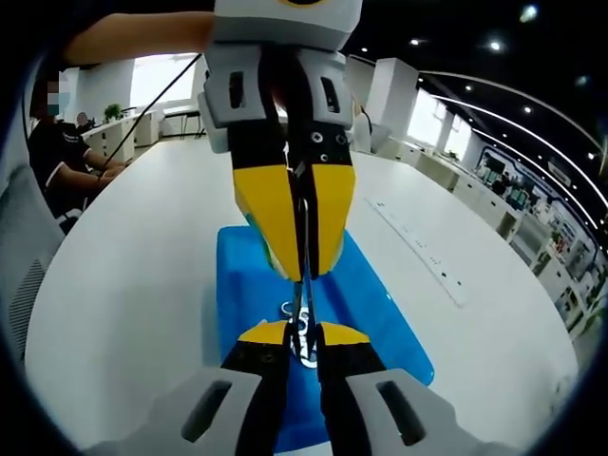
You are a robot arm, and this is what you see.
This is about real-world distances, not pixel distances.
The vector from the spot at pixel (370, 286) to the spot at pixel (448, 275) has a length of 0.20 meters.
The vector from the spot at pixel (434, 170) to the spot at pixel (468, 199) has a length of 0.92 meters.
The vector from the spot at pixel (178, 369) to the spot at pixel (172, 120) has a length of 4.75 meters.
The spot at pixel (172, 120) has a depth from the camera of 3.07 meters.
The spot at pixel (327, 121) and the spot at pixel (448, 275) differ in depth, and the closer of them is the spot at pixel (327, 121).
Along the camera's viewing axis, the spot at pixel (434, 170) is 2.48 meters out.
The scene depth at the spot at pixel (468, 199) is 1.74 meters.
